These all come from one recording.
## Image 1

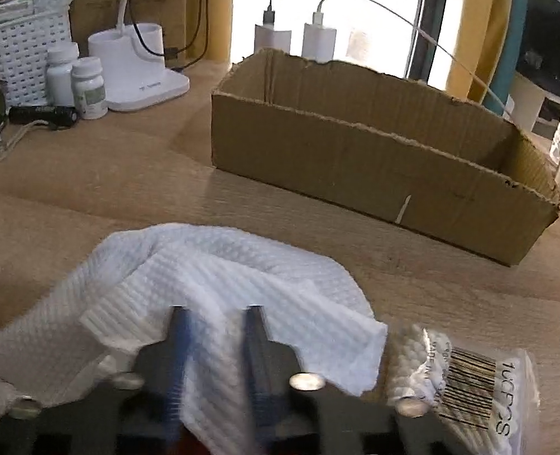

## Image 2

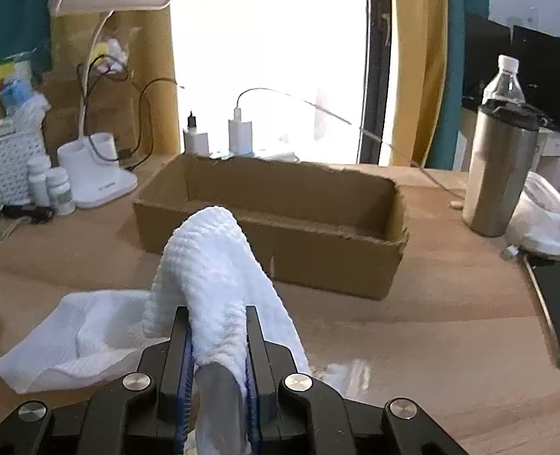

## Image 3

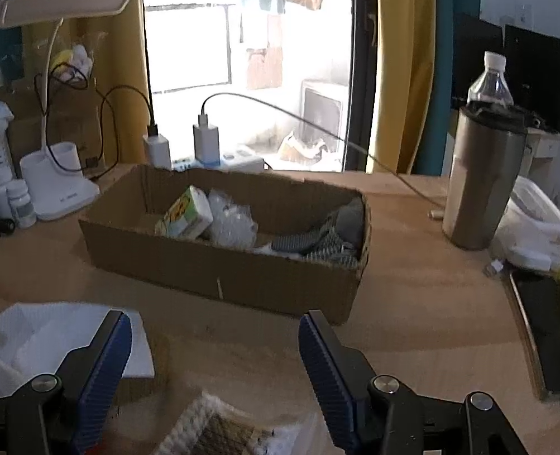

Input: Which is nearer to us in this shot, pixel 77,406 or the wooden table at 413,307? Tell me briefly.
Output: Pixel 77,406 is closer to the camera.
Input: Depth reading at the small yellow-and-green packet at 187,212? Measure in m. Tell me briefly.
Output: The camera is 0.319 meters from the small yellow-and-green packet at 187,212.
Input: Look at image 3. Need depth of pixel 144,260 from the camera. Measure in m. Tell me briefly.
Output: Around 0.290 meters.
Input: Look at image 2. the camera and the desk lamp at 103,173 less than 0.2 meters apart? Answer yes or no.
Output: No
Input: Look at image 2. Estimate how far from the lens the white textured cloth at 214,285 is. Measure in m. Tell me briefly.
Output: Somewhere near 0.111 meters.
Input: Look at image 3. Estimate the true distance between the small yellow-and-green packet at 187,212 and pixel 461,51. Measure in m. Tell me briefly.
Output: Approximately 1.537 meters.
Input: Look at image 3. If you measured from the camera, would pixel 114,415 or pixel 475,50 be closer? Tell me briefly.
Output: The nearer one is pixel 114,415.
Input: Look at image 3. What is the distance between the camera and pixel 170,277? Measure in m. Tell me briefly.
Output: I'd say 0.297 meters.
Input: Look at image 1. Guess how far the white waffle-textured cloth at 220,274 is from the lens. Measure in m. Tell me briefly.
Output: Roughly 0.131 meters.
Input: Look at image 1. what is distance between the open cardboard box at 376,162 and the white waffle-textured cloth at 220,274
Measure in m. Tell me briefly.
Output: Just about 0.128 meters.
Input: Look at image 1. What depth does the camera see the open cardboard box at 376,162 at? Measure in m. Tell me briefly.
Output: It's roughly 0.208 meters from the lens.
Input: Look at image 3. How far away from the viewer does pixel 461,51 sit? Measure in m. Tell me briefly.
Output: 1.258 meters or so.
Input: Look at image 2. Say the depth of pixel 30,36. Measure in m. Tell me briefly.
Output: Roughly 0.481 meters.
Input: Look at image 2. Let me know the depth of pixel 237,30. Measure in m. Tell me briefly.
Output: Close to 1.644 meters.
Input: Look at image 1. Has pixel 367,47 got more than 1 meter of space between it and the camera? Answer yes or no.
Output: Yes
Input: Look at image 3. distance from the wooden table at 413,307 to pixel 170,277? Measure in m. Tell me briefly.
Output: About 0.229 meters, straight-line.
